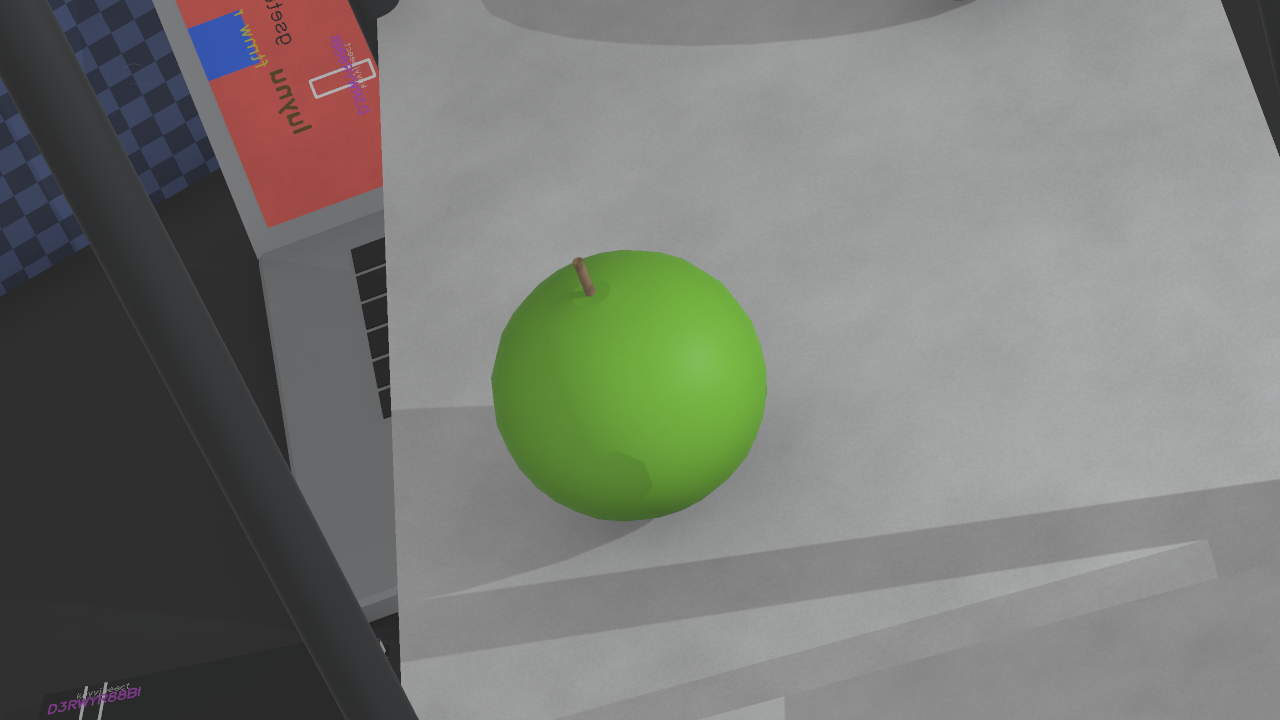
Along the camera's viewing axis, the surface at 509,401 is 0.79 metres out.
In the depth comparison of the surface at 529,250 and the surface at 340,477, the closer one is the surface at 529,250.
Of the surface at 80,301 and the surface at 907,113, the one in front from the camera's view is the surface at 907,113.
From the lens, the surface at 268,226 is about 1.41 metres away.
